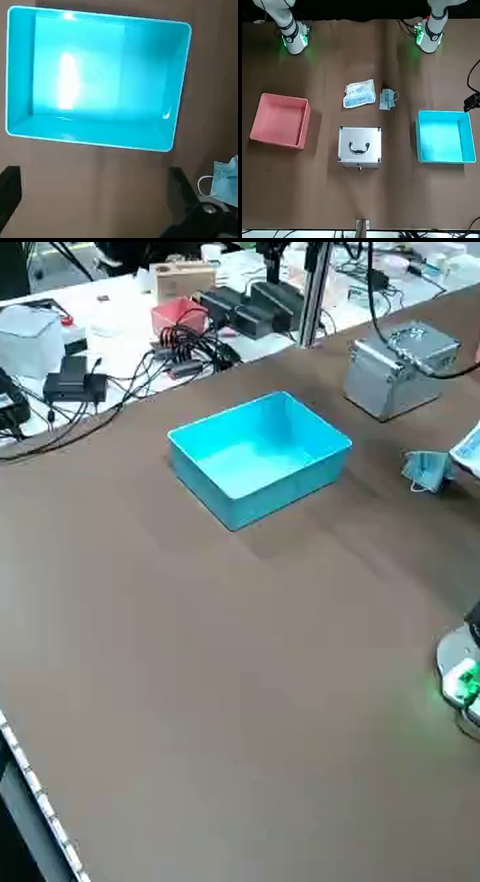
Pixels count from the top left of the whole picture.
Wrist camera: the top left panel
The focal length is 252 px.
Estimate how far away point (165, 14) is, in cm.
51.3
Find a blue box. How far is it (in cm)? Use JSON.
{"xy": [95, 79], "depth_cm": 54.6}
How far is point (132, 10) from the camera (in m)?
0.512
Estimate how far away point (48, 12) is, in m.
0.462
